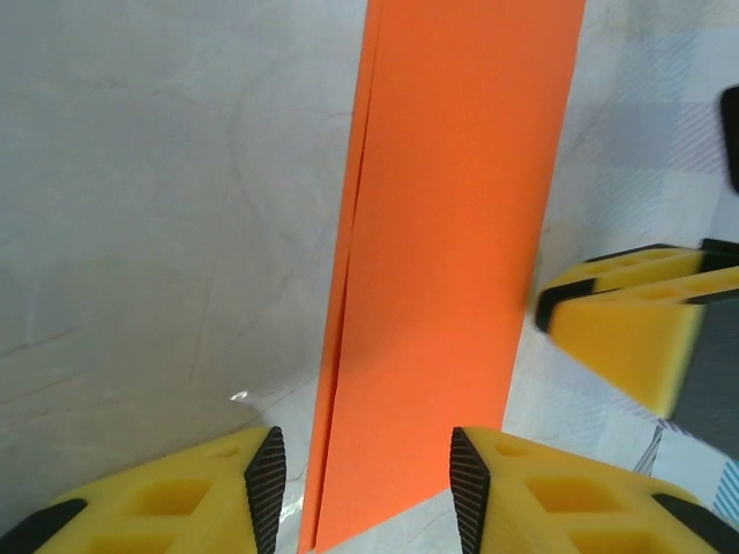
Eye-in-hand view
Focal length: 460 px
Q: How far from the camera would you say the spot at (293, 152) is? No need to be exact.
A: 8 cm
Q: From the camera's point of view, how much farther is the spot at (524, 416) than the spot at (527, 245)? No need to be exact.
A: 4 cm
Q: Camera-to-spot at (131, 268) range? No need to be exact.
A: 7 cm
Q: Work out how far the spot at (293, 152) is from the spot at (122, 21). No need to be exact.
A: 3 cm
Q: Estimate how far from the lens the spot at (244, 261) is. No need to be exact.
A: 8 cm
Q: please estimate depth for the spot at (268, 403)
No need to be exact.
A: 9 cm
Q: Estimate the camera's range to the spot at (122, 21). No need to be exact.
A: 6 cm
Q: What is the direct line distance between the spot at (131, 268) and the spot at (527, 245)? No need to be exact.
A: 14 cm
